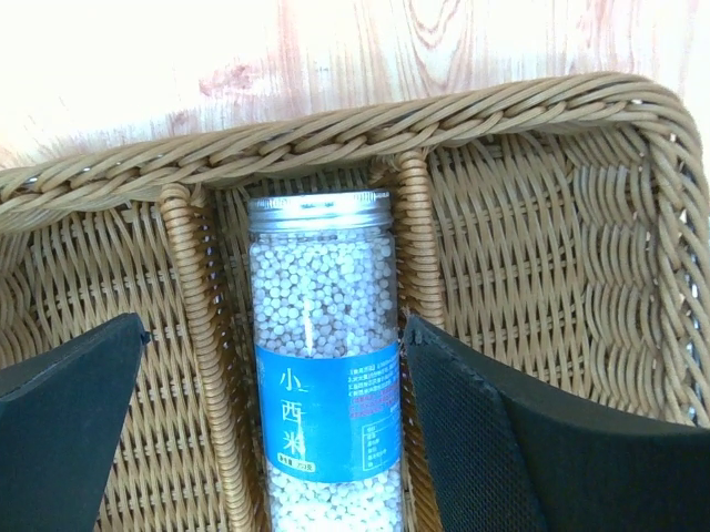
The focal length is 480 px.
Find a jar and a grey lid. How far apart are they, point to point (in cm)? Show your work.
Jar: at (322, 257), depth ≈ 17.1 cm
Grey lid: at (345, 210), depth ≈ 16.7 cm
Difference across the image ≈ 1.8 cm
Depth difference = 17.1 - 16.7 = 0.4 cm
Straight-line distance = √(difference across the image² + depth difference²) = √(1.8² + 0.4²) = 1.8 cm
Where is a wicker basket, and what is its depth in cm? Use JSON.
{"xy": [541, 172], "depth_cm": 22.0}
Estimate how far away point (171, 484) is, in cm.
24.8
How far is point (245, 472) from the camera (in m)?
0.205
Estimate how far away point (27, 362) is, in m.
0.101
